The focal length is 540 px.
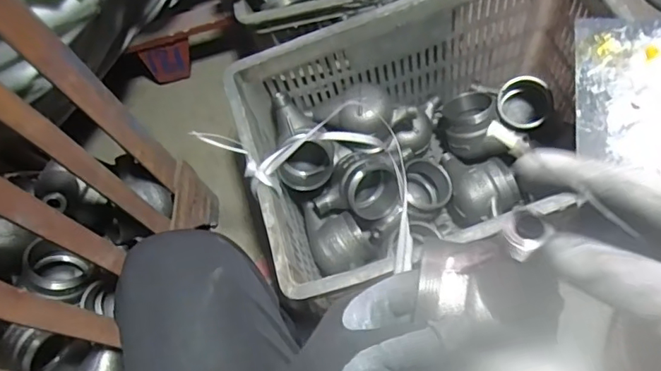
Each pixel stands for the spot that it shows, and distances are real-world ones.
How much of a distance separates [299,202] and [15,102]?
40.9 centimetres

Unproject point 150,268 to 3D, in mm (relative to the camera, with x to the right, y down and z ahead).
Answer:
(-128, 59, 380)

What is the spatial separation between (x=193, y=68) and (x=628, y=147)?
2.432ft

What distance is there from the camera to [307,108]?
74.7cm

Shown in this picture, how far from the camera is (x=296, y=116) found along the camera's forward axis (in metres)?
0.72

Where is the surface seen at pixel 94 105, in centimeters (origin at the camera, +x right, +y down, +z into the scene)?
(-24.1, -8.2, 54.8)

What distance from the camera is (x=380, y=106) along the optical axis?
2.364 feet

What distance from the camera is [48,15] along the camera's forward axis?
608 mm

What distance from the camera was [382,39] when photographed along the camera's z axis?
69.7 cm

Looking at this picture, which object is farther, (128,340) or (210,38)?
(210,38)

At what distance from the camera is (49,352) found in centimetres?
64.5

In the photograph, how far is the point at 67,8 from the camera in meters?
0.63

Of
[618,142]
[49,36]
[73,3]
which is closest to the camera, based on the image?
[49,36]

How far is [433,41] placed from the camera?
0.73m

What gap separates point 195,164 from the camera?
90.3 centimetres

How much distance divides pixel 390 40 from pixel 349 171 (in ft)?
0.59

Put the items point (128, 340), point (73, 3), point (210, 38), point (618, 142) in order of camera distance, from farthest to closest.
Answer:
point (210, 38) > point (73, 3) > point (618, 142) > point (128, 340)

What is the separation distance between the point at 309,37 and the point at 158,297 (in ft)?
1.32

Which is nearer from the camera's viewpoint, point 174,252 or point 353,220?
point 174,252

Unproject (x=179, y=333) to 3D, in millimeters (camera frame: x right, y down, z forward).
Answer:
(-102, 100, 362)

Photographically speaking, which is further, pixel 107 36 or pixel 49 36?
pixel 107 36

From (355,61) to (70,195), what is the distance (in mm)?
394

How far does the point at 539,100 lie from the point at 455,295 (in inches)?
23.47
